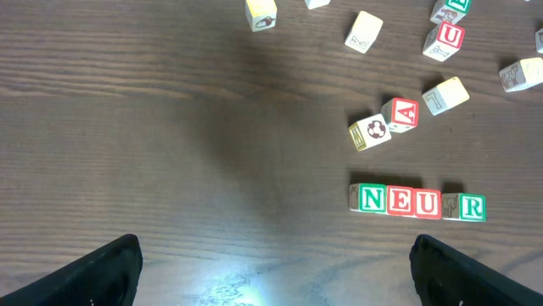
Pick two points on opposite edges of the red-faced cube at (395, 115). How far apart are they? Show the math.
Physical span ≈ 3.6 cm
Edge pixels: (383, 115), (417, 115)
Span in the image = 417 − 383 = 34 px
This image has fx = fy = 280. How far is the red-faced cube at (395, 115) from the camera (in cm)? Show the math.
Distance from the camera = focal length × physical span ÷ span in the image = 280 × 3.6 ÷ 34 = 29.6 cm
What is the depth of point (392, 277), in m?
0.303
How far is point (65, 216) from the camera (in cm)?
29.1
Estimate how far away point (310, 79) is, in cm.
33.7
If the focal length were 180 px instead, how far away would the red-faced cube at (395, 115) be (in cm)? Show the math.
Distance from the camera = focal length × physical span ÷ span in the image = 180 × 3.6 ÷ 34 = 19.1 cm
